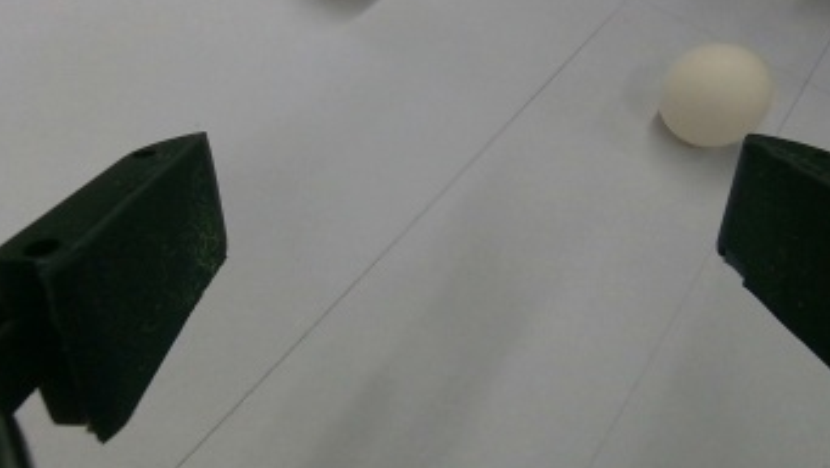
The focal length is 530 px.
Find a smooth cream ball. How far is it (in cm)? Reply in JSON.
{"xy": [719, 86], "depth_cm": 19.3}
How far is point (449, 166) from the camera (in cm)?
20.8
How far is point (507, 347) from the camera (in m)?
0.171
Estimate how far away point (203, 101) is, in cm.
21.9
